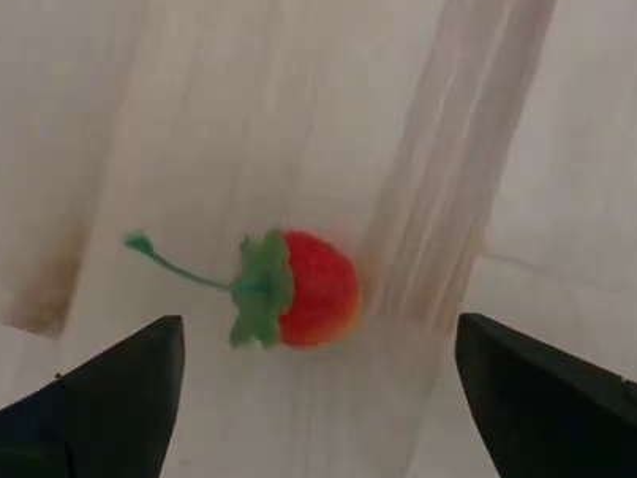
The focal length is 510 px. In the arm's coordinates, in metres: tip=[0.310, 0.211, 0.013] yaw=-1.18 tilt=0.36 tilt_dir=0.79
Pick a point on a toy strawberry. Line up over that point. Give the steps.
Toy strawberry: at (299, 290)
Spot straight below the gripper: (319, 336)
Error right in the picture ≈ -0.005 m
Error up in the picture ≈ 0.010 m
Picture right, in the arm's axes = (cos(yaw), sin(yaw)) = (cos(-1.18), sin(-1.18)) = (0.381, -0.925)
Picture up, in the arm's axes = (-sin(yaw), cos(yaw)) = (0.925, 0.381)
Move = error right · picture right + error up · picture up = -0.005 · (0.381, -0.925) + 0.010 · (0.925, 0.381) = (0.007, 0.008) m
Target = tip + move = (0.310, 0.211) + (0.007, 0.008) = (0.317, 0.219) m
Length of the move = √(0.007² + 0.008²) = 0.011 m
Lined up already (within 0.02 m)? 0.011 < 0.02, so yes
